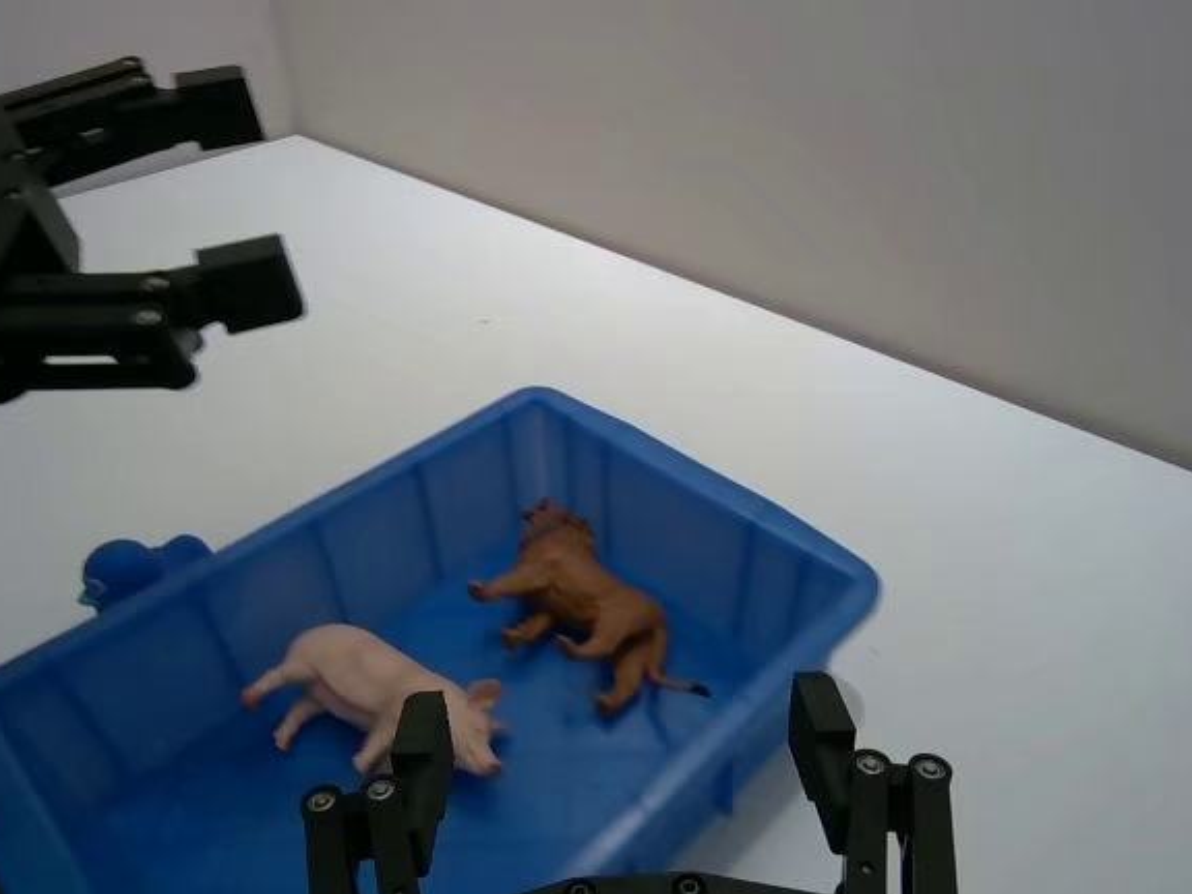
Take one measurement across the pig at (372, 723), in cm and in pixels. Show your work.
True size ≈ 4.5 cm
Opposite edges: (360, 769), (394, 648)
Size in the image = √((394 − 360)² + (769 − 648)²) = 126 px
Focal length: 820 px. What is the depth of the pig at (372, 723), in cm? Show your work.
Depth = focal length × true size ÷ size in the image = 820 × 4.5 ÷ 126 = 29.3 cm
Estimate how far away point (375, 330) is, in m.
0.55
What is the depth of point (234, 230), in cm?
66.9
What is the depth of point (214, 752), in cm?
30.2
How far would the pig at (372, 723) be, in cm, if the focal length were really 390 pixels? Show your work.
Depth = focal length × true size ÷ size in the image = 390 × 4.5 ÷ 126 = 13.9 cm
